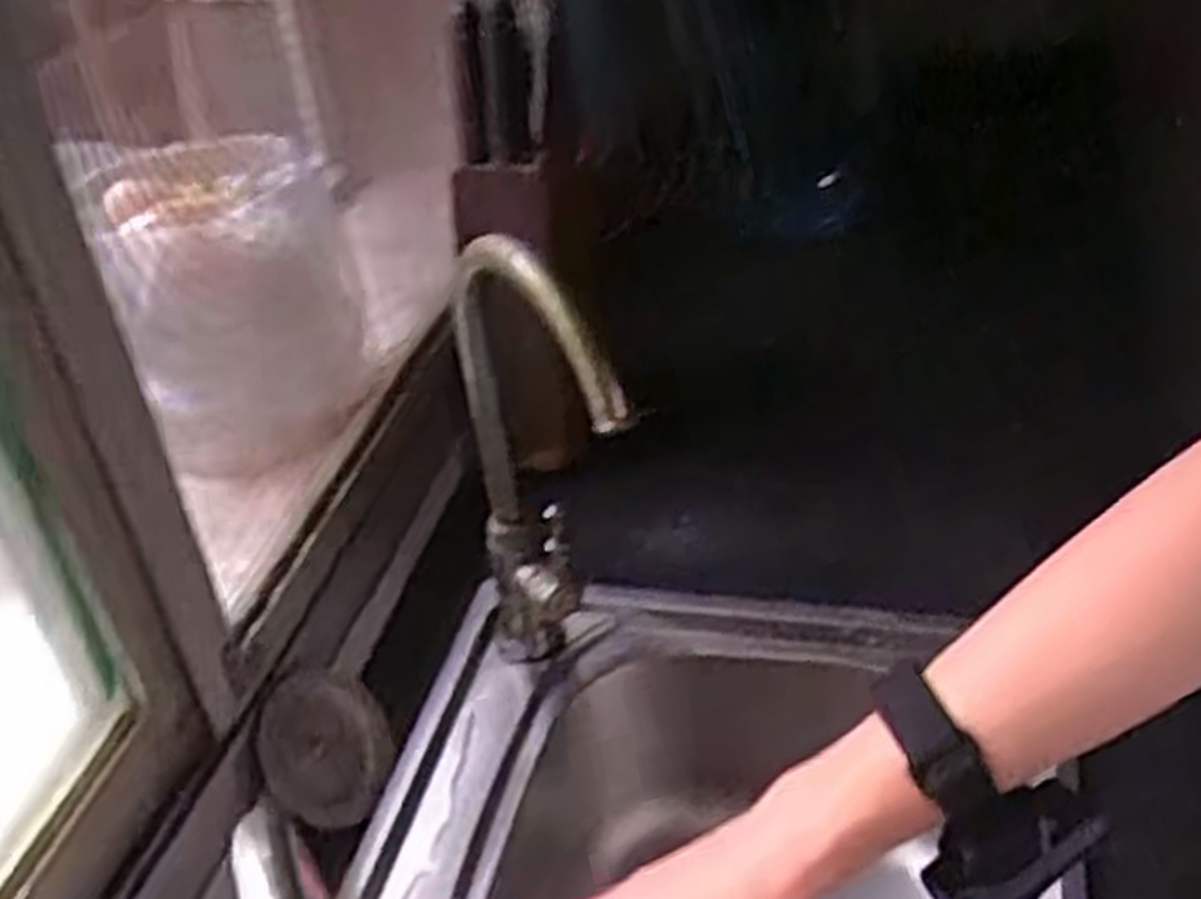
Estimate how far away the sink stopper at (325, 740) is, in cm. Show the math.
Opposite edges: (325, 667), (325, 831)
Physical span ≈ 9.2 cm
Span in pixels = 831 - 667 = 164 px
Focal length ≈ 1260 px
Depth = focal length · physical span / span in pixels = 1260 · 9.2 / 164 = 70.7 cm
